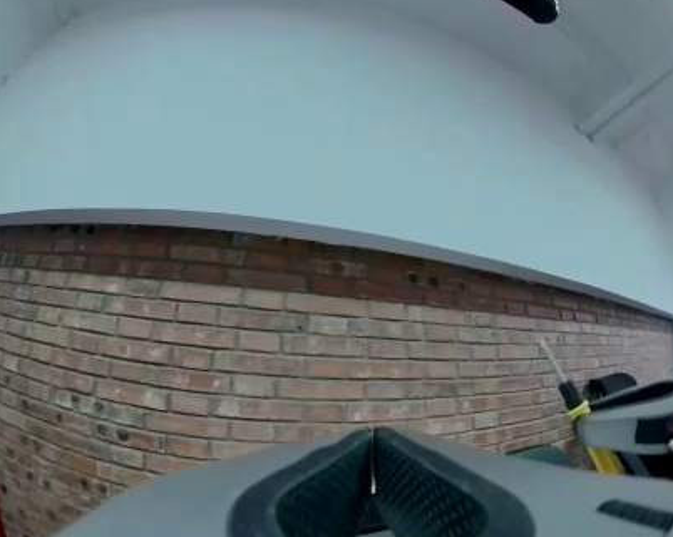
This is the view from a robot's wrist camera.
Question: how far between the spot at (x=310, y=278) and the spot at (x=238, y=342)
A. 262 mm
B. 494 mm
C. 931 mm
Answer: A.

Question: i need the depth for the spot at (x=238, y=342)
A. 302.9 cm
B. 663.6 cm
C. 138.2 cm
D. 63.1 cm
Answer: D.

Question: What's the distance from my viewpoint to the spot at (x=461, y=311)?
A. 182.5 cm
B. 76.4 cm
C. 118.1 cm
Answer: B.

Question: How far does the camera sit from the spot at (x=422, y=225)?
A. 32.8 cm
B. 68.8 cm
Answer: B.

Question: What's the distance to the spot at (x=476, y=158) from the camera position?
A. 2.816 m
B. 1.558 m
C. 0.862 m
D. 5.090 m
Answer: C.

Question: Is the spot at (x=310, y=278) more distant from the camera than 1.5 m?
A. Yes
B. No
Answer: B.

